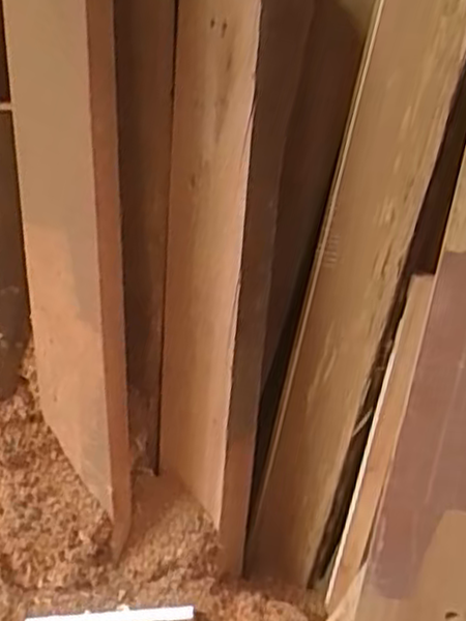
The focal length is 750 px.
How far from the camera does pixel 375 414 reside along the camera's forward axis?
0.953 meters

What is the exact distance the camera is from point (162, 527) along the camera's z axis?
966mm

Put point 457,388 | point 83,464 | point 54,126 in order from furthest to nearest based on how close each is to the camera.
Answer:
point 83,464, point 54,126, point 457,388

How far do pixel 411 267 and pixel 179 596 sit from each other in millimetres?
510

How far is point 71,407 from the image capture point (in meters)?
0.899

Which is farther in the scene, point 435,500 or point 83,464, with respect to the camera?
point 83,464

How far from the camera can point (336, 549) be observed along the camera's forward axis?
105.1cm

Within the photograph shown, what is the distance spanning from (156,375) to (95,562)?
0.831ft

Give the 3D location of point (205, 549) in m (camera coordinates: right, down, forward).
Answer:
(-0.036, 0.312, 0.971)

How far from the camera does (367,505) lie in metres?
1.006

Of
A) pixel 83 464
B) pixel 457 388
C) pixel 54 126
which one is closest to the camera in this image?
pixel 457 388

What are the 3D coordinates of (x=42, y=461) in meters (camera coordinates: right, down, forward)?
(-0.240, 0.190, 0.927)

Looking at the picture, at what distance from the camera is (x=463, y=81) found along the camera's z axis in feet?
2.558

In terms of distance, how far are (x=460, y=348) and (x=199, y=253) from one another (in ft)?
0.979

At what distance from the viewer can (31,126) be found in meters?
0.848

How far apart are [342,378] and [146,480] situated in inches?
11.45

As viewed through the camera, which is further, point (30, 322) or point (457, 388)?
point (30, 322)

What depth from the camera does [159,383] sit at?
3.169 feet

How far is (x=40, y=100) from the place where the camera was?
0.819 metres

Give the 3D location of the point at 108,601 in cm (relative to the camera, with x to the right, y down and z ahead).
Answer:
(-16.2, 37.9, 95.5)

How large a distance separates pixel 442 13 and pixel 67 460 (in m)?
0.669

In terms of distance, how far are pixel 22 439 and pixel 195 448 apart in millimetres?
218

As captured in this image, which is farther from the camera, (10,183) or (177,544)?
(177,544)
